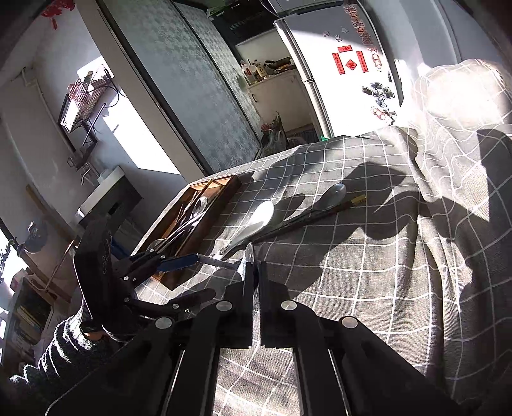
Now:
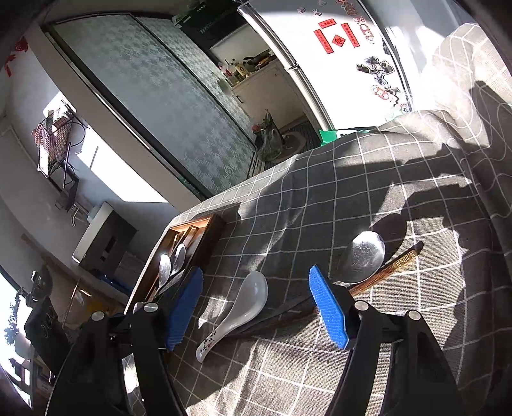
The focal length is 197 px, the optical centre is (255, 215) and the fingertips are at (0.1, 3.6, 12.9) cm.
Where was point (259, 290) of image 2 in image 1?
[267, 212]
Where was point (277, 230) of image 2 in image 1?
[280, 186]
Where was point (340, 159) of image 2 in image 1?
[328, 150]
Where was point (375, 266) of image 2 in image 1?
[340, 201]
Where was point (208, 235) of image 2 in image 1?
[227, 189]
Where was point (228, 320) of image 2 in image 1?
[242, 234]
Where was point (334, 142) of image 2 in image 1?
[327, 140]
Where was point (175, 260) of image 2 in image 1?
[195, 207]
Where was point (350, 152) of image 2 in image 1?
[336, 146]
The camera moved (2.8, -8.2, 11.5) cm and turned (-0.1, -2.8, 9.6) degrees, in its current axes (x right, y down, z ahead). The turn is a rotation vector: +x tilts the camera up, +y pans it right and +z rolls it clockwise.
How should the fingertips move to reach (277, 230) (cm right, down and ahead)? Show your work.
Match in image 1: (280, 186)
Lens distortion: small
With the camera's turn undone = (280, 186) rotated by (0.1, 2.8, -9.6) degrees = (285, 181)
Parallax in y = 181 − 230 = -49 px
Pixels from centre = 181 − 215 = -34 px
Depth = (focal length × move down − pixels from centre × move ahead) / parallax = (197 × (-8.2) − (-34) × 11.5) / (-49) = (-1615.4 − (-391)) / (-49) = -1224.4 / (-49) = 25.0 cm
Right of the camera = (x − centre x) × depth / focal length = (277 − 255) × 25.0 / 197 = 2.8 cm
Down from the camera = (y − centre y) × depth / focal length = (230 − 215) × 25.0 / 197 = 1.9 cm
Offset = (right, down, depth) − fingertips = (2.8, 1.9, 25.0) − (0.1, 3.6, 12.9) = (2.7, -1.7, 12.1) cm
Would closing now pinch that exact spot? no
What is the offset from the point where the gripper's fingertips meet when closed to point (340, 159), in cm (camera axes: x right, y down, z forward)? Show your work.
Match in image 1: (328, 150)
Lens distortion: too large to triangulate
Depth by eye ≈ 24.0 cm
Right of the camera ≈ 11.4 cm
Down from the camera ≈ -7.5 cm
Offset = (right, down, depth) − fingertips = (11.4, -7.5, 24.0) − (0.1, 3.6, 12.9) = (11.3, -11.1, 11.1) cm
Would closing now pinch that exact spot? no
